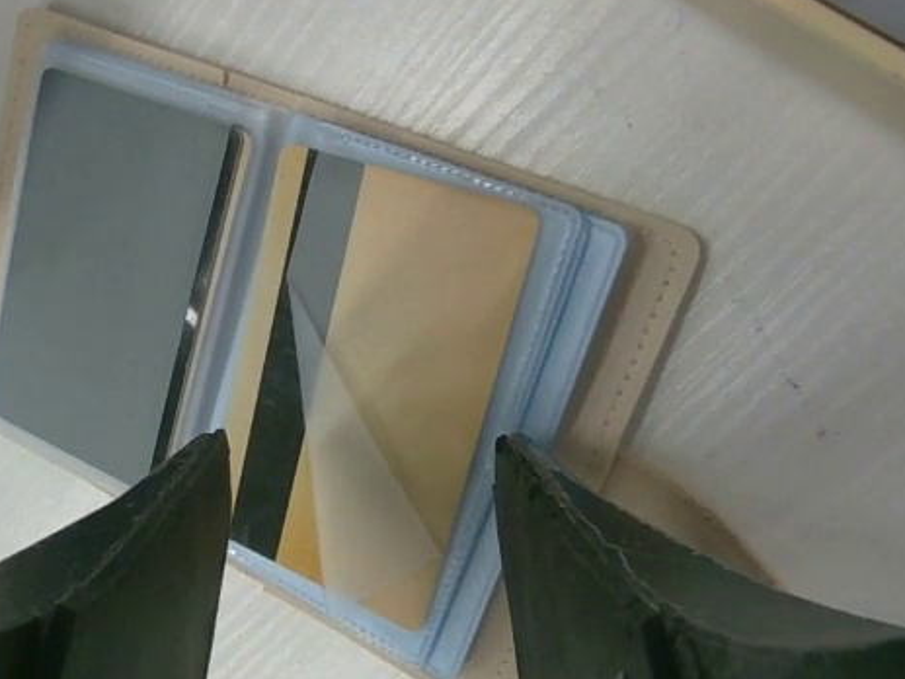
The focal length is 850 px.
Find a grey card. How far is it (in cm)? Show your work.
Pixel: (127, 157)
Endpoints: (59, 446), (142, 97)
Span in the image = √((142 − 59)² + (446 − 97)²) = 359 px
Physical span ≈ 8.6 cm
Depth = focal length × physical span / span in the image = 850 × 8.6 / 359 = 20.4 cm
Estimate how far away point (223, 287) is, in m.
0.178
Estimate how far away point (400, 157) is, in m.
0.156
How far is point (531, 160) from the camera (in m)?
0.153
